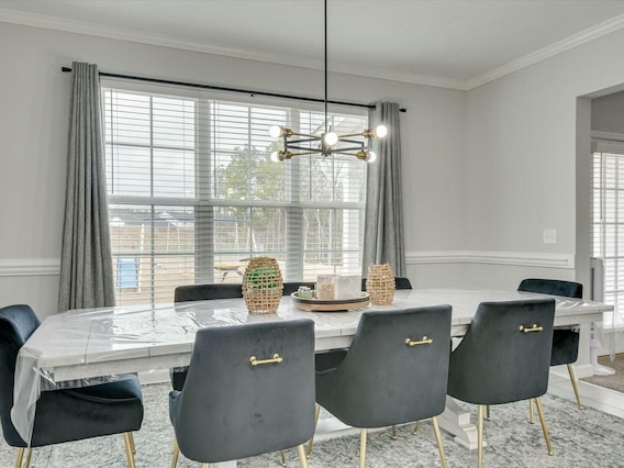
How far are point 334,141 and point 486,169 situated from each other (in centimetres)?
261

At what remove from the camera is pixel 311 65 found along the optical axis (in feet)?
13.9

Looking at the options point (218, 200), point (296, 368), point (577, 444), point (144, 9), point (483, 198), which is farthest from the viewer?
point (483, 198)

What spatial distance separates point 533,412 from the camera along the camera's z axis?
312 centimetres

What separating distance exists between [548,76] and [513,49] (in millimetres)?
362

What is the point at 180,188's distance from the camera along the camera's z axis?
384 cm

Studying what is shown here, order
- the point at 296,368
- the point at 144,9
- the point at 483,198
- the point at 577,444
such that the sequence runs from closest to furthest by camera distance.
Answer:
1. the point at 296,368
2. the point at 577,444
3. the point at 144,9
4. the point at 483,198

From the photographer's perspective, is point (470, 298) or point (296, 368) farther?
point (470, 298)

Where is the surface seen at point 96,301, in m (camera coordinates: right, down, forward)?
(-1.50, 0.47, 3.42)

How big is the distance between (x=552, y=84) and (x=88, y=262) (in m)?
3.82

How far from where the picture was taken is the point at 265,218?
4.13m

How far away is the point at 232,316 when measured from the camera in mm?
2288

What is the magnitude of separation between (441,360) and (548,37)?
9.64ft

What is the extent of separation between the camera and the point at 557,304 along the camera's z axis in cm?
267

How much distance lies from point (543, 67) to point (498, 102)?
54 centimetres

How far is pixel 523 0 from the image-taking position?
315 centimetres

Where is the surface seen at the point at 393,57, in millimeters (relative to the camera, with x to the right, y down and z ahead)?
(703, -1514, 4195)

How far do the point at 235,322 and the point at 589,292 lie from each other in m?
3.06

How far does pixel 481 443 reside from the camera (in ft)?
7.51

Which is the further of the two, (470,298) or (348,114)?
(348,114)

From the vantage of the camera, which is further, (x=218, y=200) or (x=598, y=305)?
(x=218, y=200)

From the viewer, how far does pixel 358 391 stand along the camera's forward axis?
6.48 ft

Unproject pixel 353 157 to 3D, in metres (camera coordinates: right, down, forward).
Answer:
(0.38, -0.70, 4.49)
